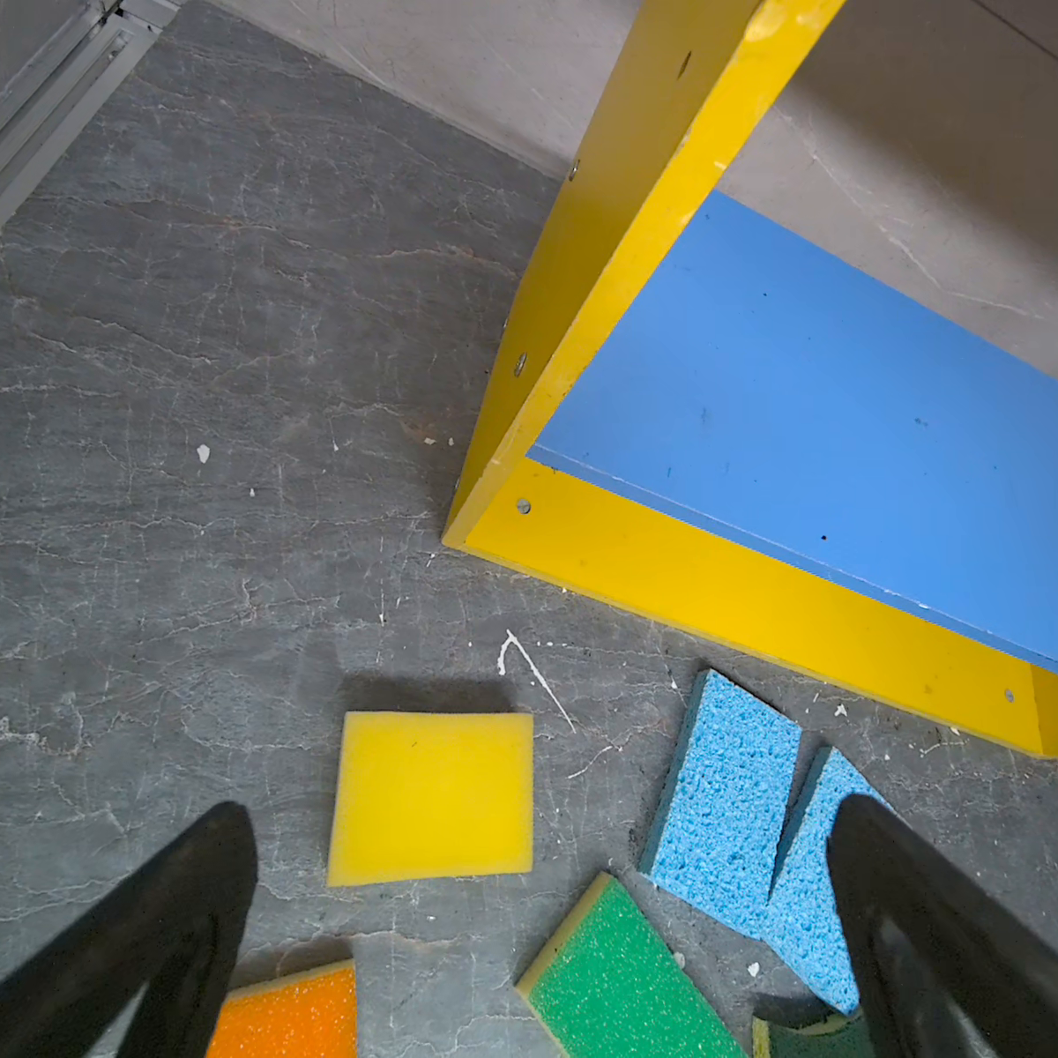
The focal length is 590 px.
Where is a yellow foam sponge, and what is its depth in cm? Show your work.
Position in the image: (436, 773)
Opposite edges: (337, 799), (532, 799)
Size in the image = 532 − 337 = 195 px
Actual size ≈ 9.7 cm
Depth = focal length × actual size / size in the image = 590 × 9.7 / 195 = 29.3 cm
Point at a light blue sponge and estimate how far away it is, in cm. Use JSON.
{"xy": [718, 821], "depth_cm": 35.6}
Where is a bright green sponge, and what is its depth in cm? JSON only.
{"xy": [607, 989], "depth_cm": 30.0}
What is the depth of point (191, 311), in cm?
36.5
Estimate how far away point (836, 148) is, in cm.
48.3
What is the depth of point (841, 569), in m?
0.28
